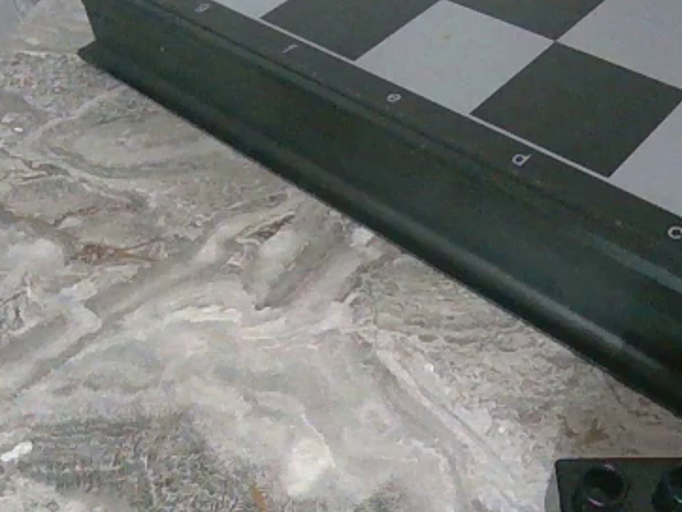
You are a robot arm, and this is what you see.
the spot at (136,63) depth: 0.273 m
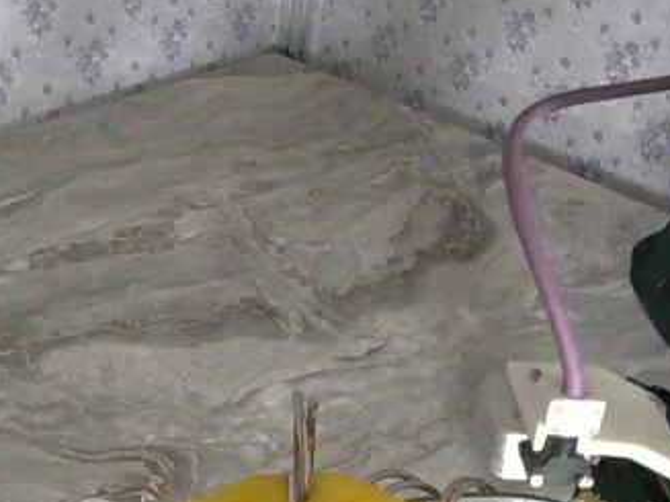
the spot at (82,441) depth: 0.455 m
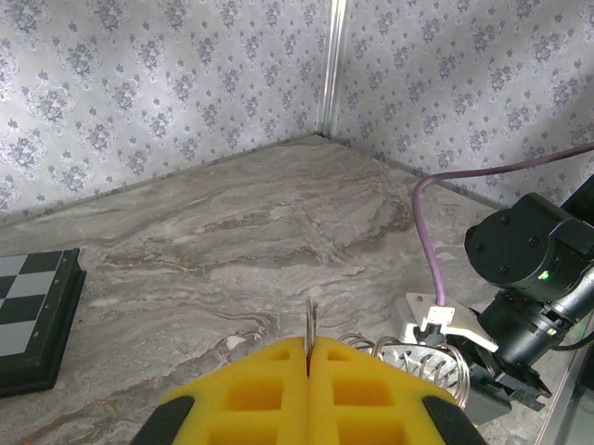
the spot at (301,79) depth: 0.935 m
